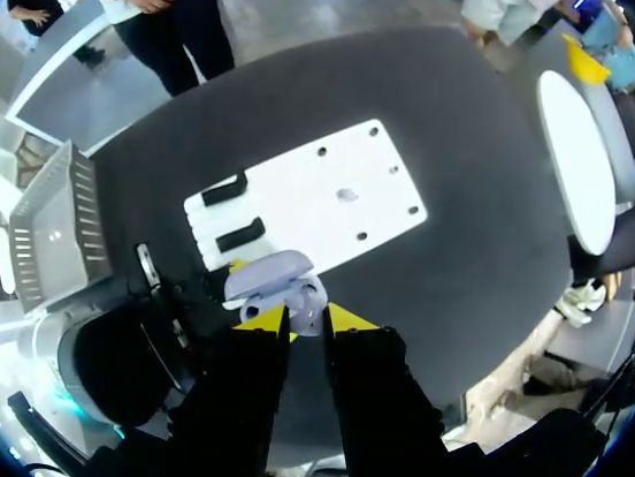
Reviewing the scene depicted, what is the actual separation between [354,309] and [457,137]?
304 mm

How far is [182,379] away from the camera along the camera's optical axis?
13.6cm

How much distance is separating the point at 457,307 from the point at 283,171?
12.38 inches

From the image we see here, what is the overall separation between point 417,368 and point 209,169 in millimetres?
411

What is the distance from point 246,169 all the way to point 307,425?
38.4cm

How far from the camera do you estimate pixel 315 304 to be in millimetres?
118

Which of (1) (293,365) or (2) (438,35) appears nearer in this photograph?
(1) (293,365)

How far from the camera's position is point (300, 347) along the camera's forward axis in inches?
11.71

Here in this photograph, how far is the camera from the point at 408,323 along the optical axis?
1.003 ft

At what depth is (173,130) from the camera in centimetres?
30.0

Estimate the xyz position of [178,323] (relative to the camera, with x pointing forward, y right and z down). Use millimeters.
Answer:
(145, -97, 61)

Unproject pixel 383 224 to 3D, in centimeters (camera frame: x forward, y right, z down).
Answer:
(30.4, 8.4, -1.8)

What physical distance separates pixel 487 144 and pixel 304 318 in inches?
16.06

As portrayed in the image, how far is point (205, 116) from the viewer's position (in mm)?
304

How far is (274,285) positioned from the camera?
0.120 m

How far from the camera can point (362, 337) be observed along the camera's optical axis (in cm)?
8.9

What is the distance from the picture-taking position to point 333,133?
311 millimetres

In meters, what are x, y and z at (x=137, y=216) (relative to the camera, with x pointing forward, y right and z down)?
(0.291, -0.270, -0.028)

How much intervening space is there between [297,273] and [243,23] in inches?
67.35
